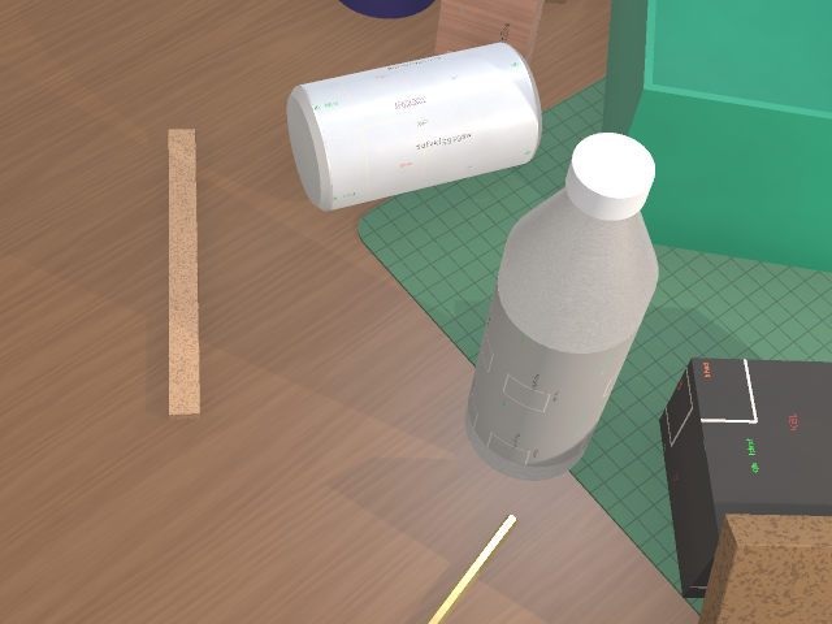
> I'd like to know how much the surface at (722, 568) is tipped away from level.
90°
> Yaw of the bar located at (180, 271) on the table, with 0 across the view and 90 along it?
84°
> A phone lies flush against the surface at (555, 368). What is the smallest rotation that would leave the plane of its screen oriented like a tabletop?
90°
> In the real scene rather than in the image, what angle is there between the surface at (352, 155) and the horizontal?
52°
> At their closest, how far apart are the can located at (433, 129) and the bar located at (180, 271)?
52 mm
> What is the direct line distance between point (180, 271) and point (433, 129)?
147 mm
